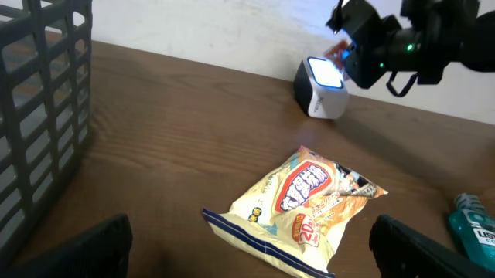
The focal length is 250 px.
Is the snack bag located at <282, 223> less than 7.7 cm away from the gripper tips or not? (Y/N)
N
How far to go forward till I'm level with the blue Listerine bottle located at <472, 222>?
18.2 cm
teleop check: sideways distance from claw to the blue Listerine bottle located at <472, 222>?
30.1 cm right
